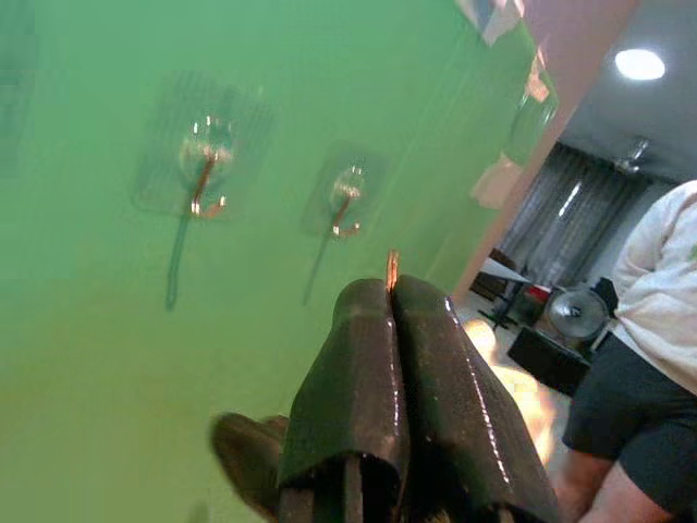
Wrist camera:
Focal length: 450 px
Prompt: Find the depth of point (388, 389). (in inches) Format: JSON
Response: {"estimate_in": 2.5}

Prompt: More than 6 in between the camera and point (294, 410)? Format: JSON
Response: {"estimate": false}

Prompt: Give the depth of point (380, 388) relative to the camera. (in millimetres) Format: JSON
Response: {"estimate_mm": 63}

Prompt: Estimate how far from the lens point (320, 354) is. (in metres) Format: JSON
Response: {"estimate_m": 0.073}

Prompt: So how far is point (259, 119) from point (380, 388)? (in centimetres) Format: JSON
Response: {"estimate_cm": 18.2}

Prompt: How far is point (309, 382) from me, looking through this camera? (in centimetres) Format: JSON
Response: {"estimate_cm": 6.9}

